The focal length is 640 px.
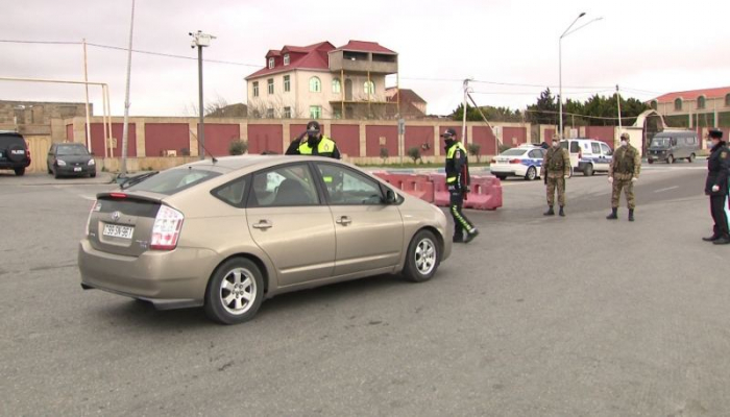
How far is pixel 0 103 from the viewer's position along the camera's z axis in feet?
203

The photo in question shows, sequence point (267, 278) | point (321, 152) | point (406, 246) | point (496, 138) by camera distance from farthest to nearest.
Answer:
point (496, 138) → point (321, 152) → point (406, 246) → point (267, 278)

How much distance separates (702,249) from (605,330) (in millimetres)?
5349

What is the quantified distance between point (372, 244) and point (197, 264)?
205 cm

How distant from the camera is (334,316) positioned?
5984mm

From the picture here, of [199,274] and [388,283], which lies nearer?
[199,274]

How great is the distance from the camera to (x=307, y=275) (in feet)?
20.1

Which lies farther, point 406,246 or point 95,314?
point 406,246

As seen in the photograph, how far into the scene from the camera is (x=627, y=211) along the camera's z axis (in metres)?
15.6

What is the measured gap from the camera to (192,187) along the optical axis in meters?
5.60

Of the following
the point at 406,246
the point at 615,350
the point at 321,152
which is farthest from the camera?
the point at 321,152

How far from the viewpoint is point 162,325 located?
18.6ft

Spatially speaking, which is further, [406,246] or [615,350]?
[406,246]

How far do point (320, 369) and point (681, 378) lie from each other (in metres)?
2.49

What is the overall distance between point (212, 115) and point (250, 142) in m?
11.1

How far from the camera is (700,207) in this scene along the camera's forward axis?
1627 cm

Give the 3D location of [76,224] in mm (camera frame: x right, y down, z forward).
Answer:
(-5815, 326, 12914)

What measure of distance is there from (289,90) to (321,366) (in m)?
69.8

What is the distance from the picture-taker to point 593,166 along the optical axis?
106 feet

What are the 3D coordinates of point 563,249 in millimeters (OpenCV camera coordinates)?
(3027, 628, 9758)

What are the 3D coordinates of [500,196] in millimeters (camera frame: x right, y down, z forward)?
(3356, -298, 15914)

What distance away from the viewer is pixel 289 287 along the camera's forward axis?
237 inches

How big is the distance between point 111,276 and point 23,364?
104 centimetres
